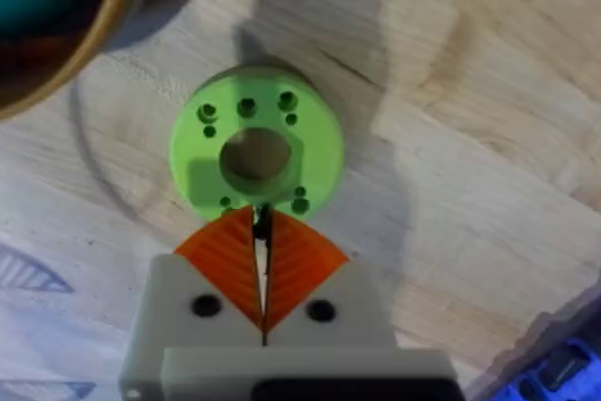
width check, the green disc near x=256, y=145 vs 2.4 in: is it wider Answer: Yes
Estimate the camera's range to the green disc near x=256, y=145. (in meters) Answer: 0.22
